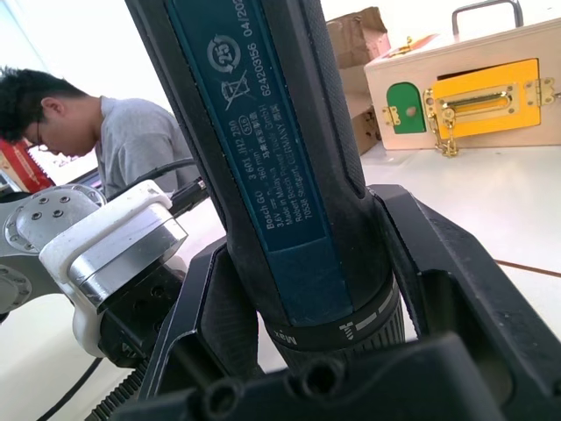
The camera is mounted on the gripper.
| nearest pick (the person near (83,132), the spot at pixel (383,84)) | The spot at pixel (383,84) |
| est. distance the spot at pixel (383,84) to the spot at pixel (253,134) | 41.1 cm |
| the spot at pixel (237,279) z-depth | 8.2 cm |
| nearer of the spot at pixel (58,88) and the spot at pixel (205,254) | The spot at pixel (205,254) |
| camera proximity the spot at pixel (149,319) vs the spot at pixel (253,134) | The spot at pixel (253,134) |
